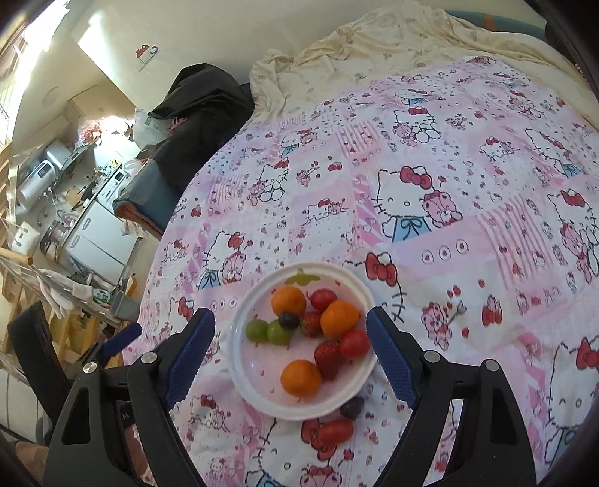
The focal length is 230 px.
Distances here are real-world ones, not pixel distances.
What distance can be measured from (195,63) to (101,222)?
1.98 m

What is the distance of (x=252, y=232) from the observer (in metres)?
0.42

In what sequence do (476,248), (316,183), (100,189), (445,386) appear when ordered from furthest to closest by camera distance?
(100,189)
(316,183)
(476,248)
(445,386)

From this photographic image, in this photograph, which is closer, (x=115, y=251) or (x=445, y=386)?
(x=445, y=386)

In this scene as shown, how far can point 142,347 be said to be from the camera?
36.7 centimetres

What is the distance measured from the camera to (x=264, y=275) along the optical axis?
1.106 feet

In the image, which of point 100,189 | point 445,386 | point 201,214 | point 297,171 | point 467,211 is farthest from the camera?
point 100,189

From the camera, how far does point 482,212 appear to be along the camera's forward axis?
8.02 inches

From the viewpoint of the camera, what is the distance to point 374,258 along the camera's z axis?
26.0cm

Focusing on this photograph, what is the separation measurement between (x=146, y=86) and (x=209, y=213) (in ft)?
4.83

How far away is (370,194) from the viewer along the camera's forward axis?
32.2 centimetres

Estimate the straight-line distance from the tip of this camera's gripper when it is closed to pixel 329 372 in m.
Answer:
0.14

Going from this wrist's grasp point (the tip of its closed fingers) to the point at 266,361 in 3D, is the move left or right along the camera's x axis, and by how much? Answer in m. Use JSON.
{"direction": "left", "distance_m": 0.032}

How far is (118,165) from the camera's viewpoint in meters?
2.24

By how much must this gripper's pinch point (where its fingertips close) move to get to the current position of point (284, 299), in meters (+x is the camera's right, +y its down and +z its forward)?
(-0.008, 0.025, 0.145)

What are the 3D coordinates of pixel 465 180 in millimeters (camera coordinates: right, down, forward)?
(241, -94, 240)

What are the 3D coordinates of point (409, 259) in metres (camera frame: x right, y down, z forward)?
(0.134, 0.012, 0.236)

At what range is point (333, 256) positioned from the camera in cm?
29.9

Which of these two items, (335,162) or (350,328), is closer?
(350,328)

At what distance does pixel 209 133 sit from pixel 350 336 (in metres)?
0.97

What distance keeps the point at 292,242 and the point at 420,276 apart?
0.19 m

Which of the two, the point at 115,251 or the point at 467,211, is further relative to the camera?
the point at 115,251

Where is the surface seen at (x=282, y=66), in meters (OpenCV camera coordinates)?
(-0.043, -1.035, 1.007)

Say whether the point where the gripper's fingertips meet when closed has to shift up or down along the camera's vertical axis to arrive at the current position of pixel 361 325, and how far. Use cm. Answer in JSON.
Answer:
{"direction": "down", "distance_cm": 4.5}

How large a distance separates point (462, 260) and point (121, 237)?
2.91m

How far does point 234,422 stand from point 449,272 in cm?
31.5

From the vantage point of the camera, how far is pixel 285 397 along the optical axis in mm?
227
